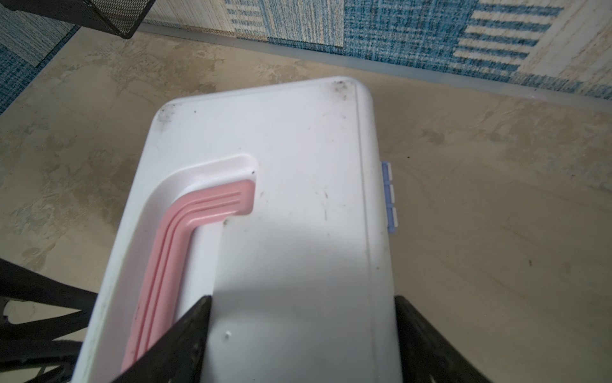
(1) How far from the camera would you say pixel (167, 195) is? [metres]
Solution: 0.120 metres
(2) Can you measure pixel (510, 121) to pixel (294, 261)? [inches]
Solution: 10.6 inches
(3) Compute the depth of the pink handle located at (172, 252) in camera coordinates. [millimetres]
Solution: 110 millimetres
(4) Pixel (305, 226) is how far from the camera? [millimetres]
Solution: 97 millimetres
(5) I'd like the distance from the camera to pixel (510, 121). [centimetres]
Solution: 22.2 centimetres
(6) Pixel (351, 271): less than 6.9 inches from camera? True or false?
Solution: true
